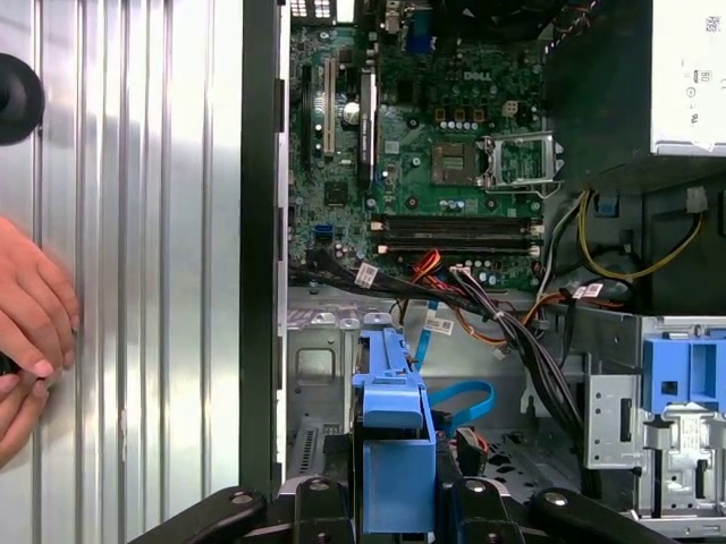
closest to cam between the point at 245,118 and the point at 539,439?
point at 245,118
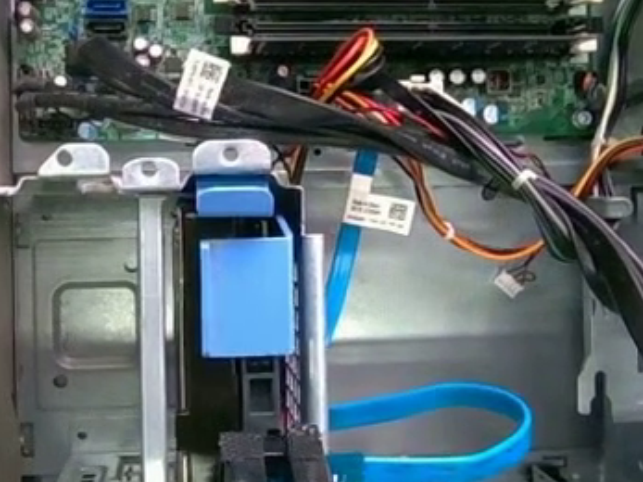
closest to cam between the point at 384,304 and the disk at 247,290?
disk at 247,290
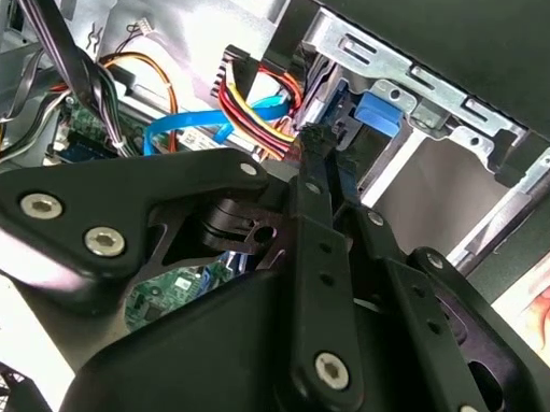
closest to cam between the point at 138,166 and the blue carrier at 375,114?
point at 138,166
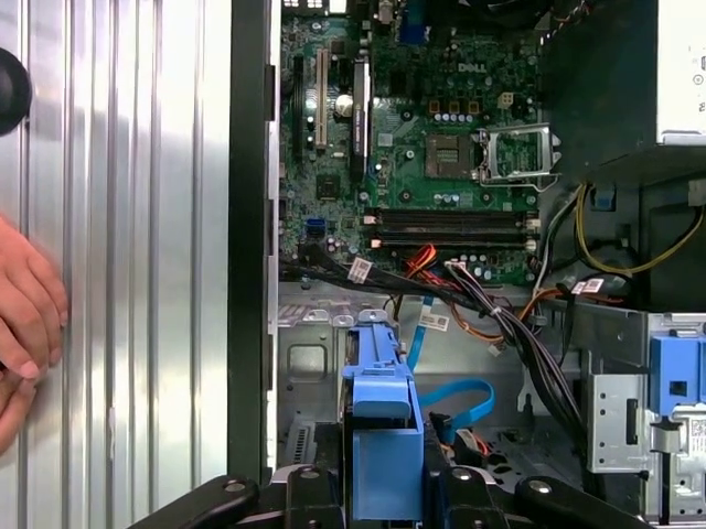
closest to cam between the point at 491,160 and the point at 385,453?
point at 385,453
